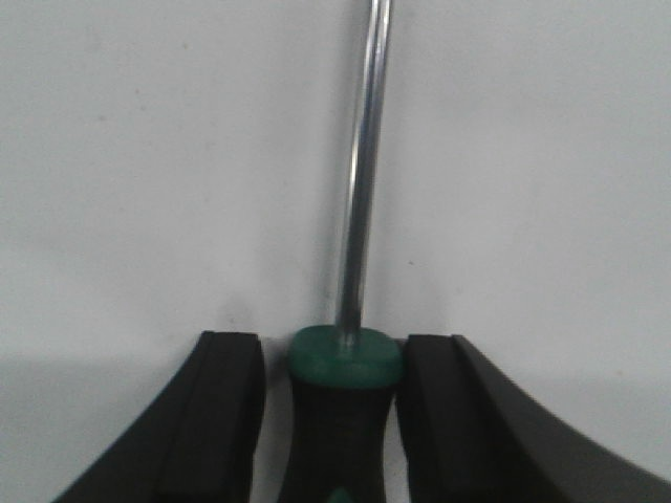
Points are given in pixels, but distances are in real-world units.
A straight line from pixel (228, 45) to pixel (107, 223) would be 5 cm long.
The range from the camera to pixel (172, 429) is 8 cm.
As far as I can tell, pixel (646, 287) is 13 cm from the camera.
Looking through the camera, pixel (336, 33) is about 11 cm away.
The straight-line distance between pixel (646, 287) and pixel (172, 429) is 12 cm.
As far as I can tell, pixel (461, 436) is 9 cm from the camera.
The estimated depth of pixel (228, 45) from the camera is 11 cm.
In this image, the depth of pixel (107, 223) is roughly 12 cm.
